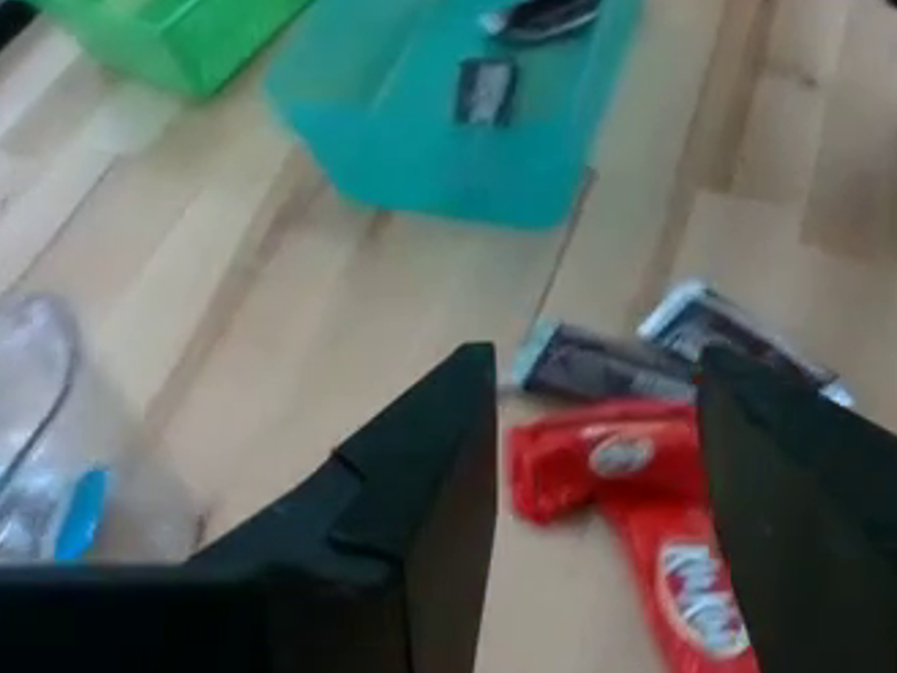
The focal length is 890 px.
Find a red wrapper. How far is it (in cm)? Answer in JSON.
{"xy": [617, 448], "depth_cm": 27.6}
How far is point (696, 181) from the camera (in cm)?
37.2
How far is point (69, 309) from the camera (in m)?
0.37
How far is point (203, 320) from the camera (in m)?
0.36
